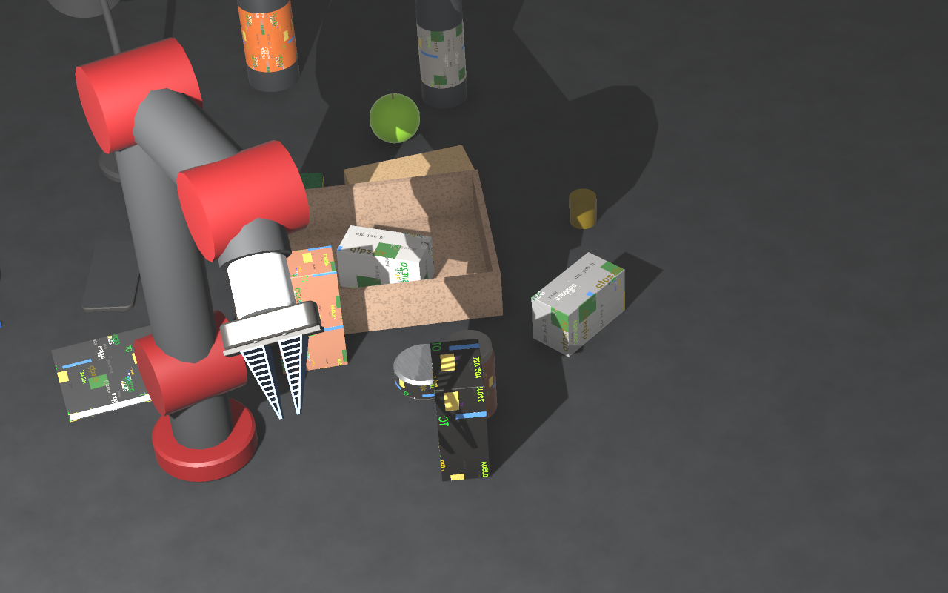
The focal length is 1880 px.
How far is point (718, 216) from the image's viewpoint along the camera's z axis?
9.470 ft

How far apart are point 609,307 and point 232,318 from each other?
551mm

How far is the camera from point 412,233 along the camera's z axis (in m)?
2.89

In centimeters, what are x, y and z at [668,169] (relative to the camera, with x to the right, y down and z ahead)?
(30.8, -20.1, 298.7)

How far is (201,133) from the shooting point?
210.8cm

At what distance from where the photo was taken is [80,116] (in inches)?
125.39

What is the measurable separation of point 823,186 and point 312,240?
0.80 m

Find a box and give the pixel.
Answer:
[578, 304]

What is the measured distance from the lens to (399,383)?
2601 millimetres

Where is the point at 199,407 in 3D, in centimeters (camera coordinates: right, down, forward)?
(-35.7, 14.4, 245.2)

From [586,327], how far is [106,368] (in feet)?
2.23

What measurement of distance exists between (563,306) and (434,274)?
266mm

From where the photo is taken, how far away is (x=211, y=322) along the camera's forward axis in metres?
2.39

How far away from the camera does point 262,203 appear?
2.06 meters

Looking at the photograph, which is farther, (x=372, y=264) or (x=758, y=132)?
(x=758, y=132)

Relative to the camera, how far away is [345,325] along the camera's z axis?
270.8 centimetres

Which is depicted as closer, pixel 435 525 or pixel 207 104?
pixel 435 525

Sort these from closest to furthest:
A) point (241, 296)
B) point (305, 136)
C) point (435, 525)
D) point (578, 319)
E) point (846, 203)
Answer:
point (241, 296)
point (435, 525)
point (578, 319)
point (846, 203)
point (305, 136)
